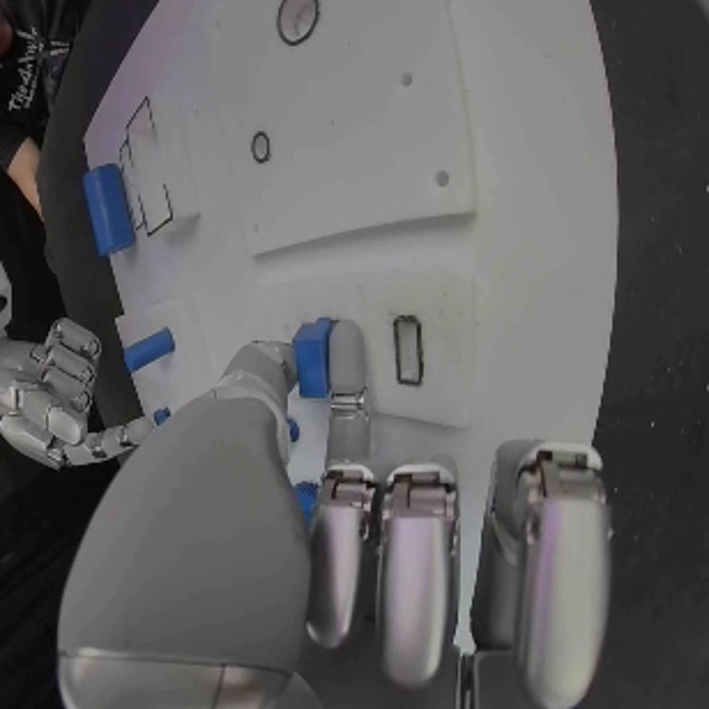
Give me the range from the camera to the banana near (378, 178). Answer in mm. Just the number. no banana visible
I want to know how far the point at (443, 229) is from the blue peg near (314, 357). Answer in mm. Just the number. 66
Does the point at (525, 341) sit beyond the 50 millimeters mark from the camera? yes
